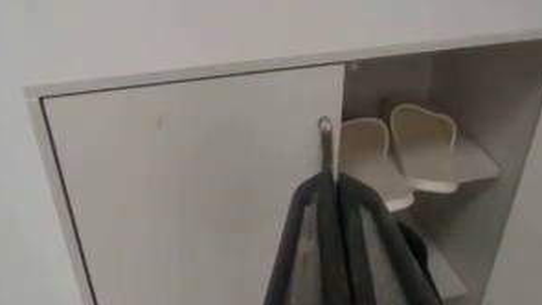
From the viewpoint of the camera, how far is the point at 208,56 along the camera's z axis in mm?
462

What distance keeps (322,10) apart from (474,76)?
274 mm

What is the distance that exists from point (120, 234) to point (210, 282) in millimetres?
108

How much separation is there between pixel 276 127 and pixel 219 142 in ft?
0.158

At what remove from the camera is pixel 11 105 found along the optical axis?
27.72 inches

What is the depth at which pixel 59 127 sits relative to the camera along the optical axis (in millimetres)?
439

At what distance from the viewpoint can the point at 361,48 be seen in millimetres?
478

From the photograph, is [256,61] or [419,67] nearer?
[256,61]

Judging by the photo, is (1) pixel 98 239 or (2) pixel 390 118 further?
(2) pixel 390 118

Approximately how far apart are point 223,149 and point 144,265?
0.131m

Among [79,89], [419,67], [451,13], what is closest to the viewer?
[79,89]

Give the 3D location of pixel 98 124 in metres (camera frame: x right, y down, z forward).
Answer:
(-0.126, -0.020, 0.447)

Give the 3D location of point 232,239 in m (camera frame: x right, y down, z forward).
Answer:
(-0.035, 0.080, 0.545)

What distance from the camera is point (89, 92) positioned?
1.426ft

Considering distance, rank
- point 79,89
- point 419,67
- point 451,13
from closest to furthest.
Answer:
point 79,89 → point 451,13 → point 419,67

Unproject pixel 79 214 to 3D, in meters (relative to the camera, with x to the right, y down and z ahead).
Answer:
(-0.152, 0.050, 0.480)

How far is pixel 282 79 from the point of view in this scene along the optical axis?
477mm

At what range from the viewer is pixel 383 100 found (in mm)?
845

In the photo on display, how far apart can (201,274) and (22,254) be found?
377mm

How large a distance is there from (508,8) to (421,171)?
191 millimetres

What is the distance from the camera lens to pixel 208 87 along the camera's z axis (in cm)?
46.1

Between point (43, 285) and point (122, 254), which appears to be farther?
point (43, 285)

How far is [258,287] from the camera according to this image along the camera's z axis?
23.22 inches
